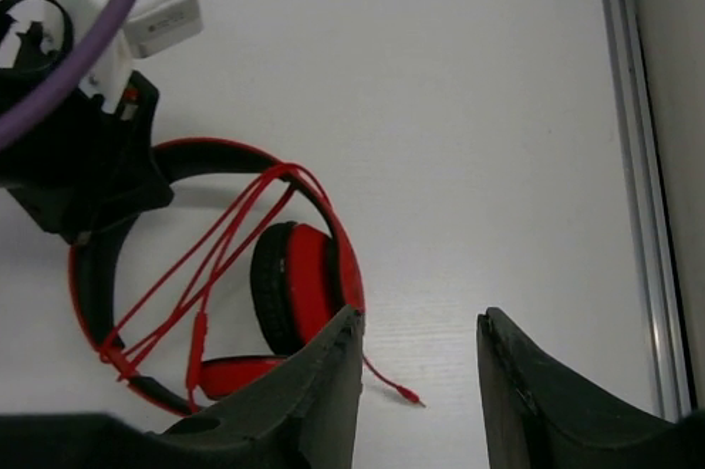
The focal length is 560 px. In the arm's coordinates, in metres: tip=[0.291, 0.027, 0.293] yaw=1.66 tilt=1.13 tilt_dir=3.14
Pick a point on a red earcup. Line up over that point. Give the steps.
Red earcup: at (228, 374)
Where the gripper would land: (346, 366)
Offset right in the image ~ -0.071 m
Offset up in the image ~ -0.011 m
Image right, in the arm's axes = (cos(yaw), sin(yaw)) = (cos(1.66), sin(1.66)) = (-0.089, 0.996)
Image up, in the arm's axes = (-sin(yaw), cos(yaw)) = (-0.996, -0.089)
Move = offset right * image right + offset up * image up = -0.071 * (-0.089, 0.996) + (-0.011) * (-0.996, -0.089) = (0.017, -0.070) m
Goal = tip + move = (0.291, 0.027) + (0.017, -0.070) = (0.308, -0.043) m
Length of the move = sqrt(0.017**2 + (-0.070)**2) = 0.072 m
Lined up to begin with (within 0.02 m)? 0.072 >= 0.02, so no
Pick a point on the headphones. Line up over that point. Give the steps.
Headphones: at (303, 277)
Where the gripper would land: (346, 366)
Offset right in the image ~ -0.033 m
Offset up in the image ~ 0.042 m
Image right, in the arm's axes = (cos(yaw), sin(yaw)) = (cos(1.66), sin(1.66)) = (-0.089, 0.996)
Image up, in the arm's axes = (-sin(yaw), cos(yaw)) = (-0.996, -0.089)
Move = offset right * image right + offset up * image up = -0.033 * (-0.089, 0.996) + 0.042 * (-0.996, -0.089) = (-0.039, -0.037) m
Goal = tip + move = (0.291, 0.027) + (-0.039, -0.037) = (0.252, -0.010) m
Length of the move = sqrt((-0.039)**2 + (-0.037)**2) = 0.054 m
Lined up to begin with (within 0.02 m)? 0.054 >= 0.02, so no
